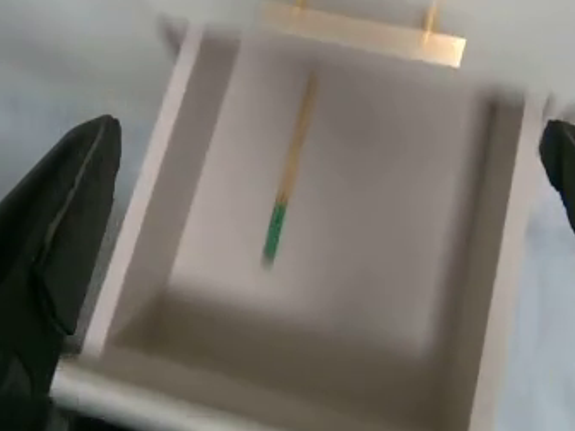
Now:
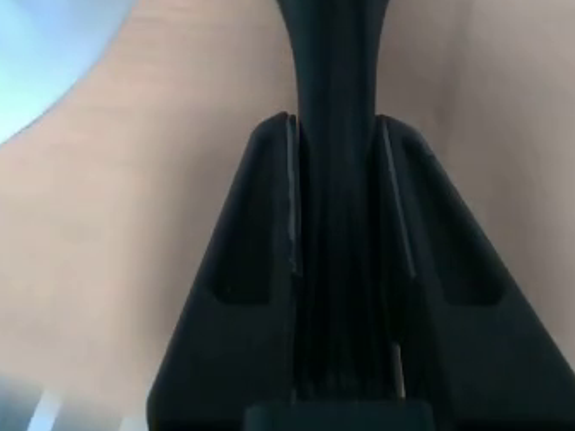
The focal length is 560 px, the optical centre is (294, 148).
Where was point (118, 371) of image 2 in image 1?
out of view
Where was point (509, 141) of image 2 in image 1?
out of view
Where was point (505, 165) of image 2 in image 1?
out of view
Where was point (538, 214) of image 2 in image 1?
out of view
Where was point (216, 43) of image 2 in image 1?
out of view
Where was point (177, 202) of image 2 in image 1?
out of view
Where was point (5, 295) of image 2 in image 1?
out of view
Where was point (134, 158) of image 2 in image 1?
out of view
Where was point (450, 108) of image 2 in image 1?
out of view
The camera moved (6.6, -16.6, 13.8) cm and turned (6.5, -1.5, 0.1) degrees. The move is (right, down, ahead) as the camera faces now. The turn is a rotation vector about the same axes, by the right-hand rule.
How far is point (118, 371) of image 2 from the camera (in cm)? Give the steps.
In image 1: out of view, so can't triangulate
Depth by eye: about 15.1 cm
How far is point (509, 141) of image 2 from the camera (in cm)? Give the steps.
In image 1: out of view, so can't triangulate
Depth by eye: about 17.5 cm
